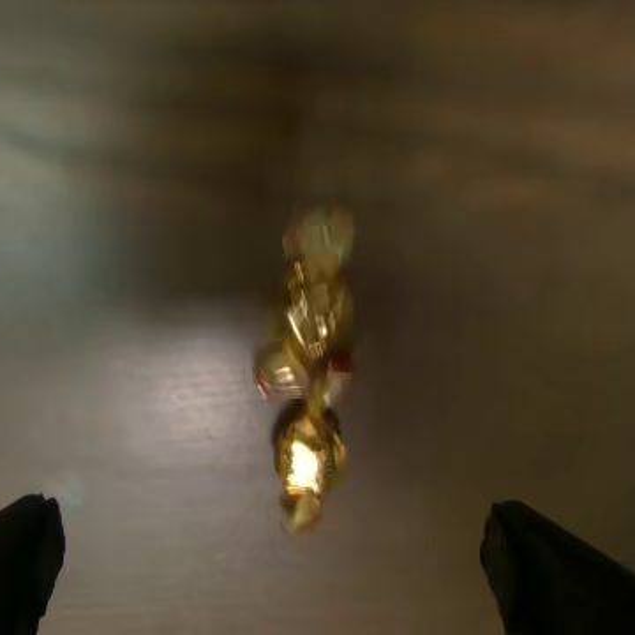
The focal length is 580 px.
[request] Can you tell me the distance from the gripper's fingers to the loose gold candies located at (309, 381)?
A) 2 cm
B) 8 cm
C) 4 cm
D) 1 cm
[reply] B
